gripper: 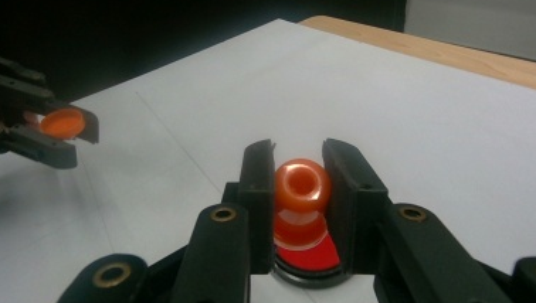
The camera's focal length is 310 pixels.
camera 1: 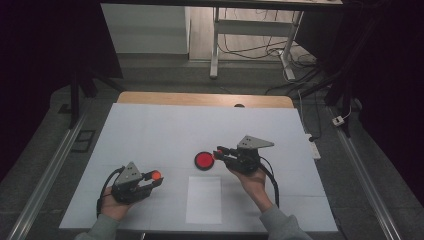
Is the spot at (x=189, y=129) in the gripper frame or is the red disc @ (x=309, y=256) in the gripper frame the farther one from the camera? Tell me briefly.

The spot at (x=189, y=129) in the gripper frame, by depth.

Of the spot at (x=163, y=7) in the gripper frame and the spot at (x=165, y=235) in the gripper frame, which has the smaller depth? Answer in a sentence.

The spot at (x=165, y=235) in the gripper frame is nearer the lens.

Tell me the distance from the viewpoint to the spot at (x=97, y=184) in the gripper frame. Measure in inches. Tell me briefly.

Maybe 11.7 inches.

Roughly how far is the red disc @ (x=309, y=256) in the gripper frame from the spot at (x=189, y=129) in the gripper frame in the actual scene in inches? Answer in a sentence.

They're about 8.3 inches apart.

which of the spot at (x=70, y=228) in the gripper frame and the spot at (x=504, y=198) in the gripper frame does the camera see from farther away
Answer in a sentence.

It's the spot at (x=70, y=228) in the gripper frame.

